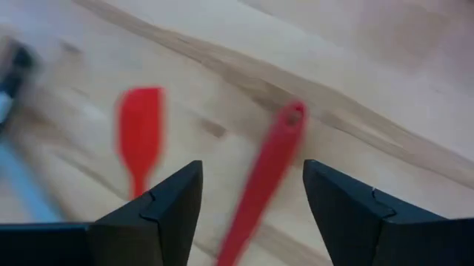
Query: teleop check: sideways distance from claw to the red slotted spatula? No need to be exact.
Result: Right: 1 centimeter.
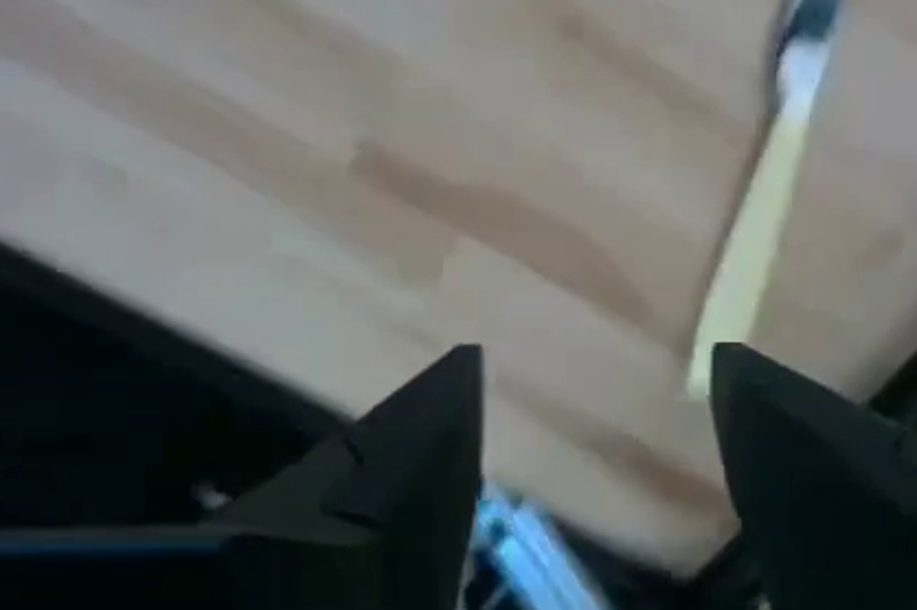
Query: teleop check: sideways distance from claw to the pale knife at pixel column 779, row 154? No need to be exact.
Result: Right: 7 centimeters.
